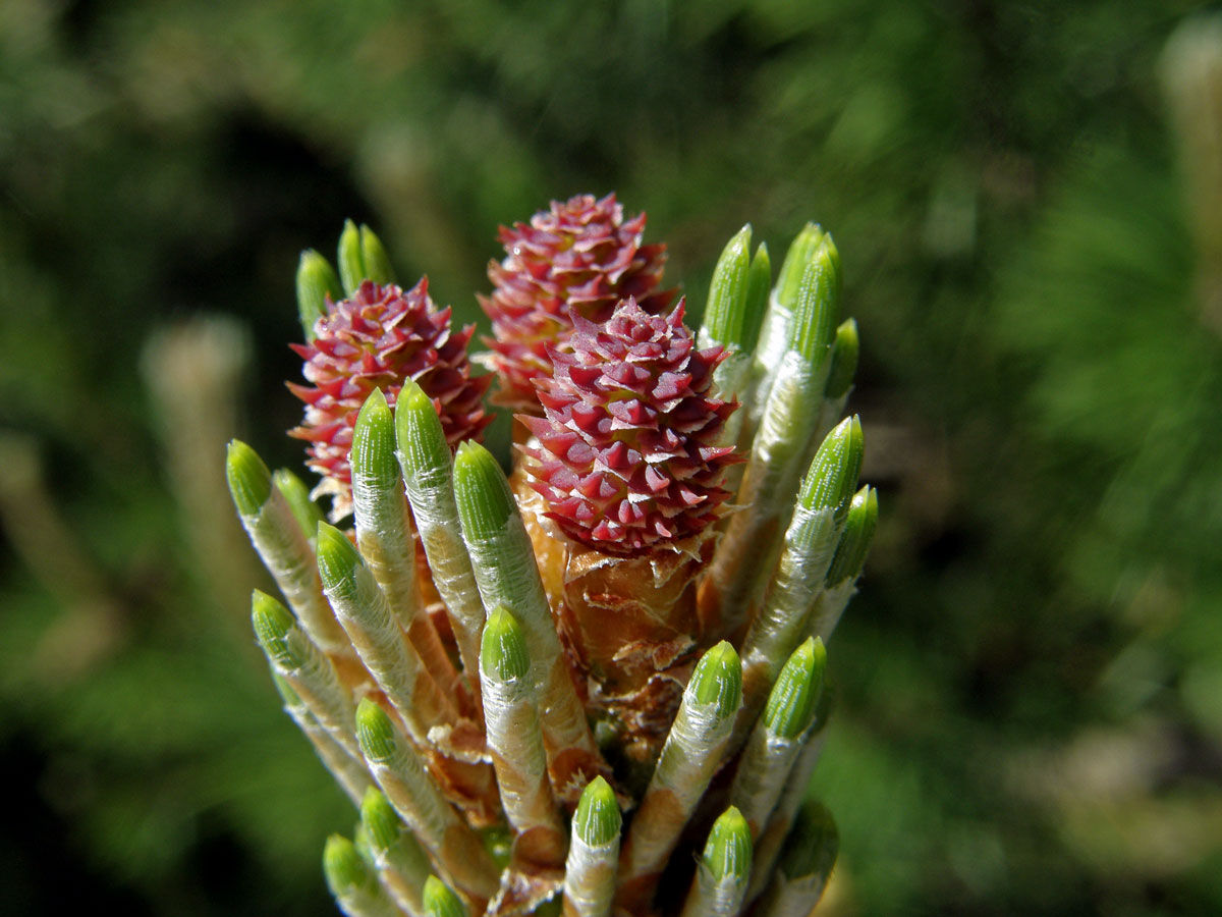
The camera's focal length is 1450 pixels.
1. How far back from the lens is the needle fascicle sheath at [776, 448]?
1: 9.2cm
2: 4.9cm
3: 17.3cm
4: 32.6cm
2
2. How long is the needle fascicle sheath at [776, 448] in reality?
1.4cm
